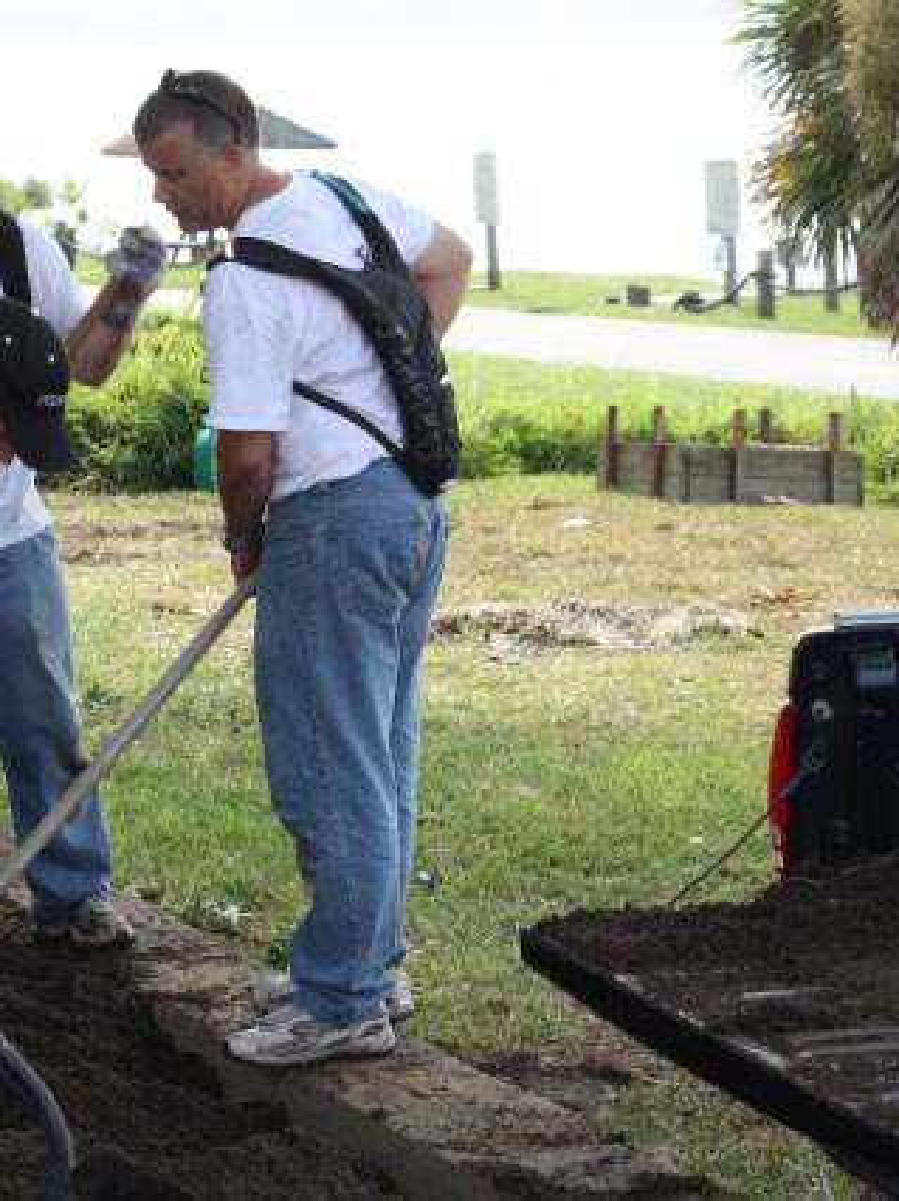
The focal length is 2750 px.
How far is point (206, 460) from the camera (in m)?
12.93
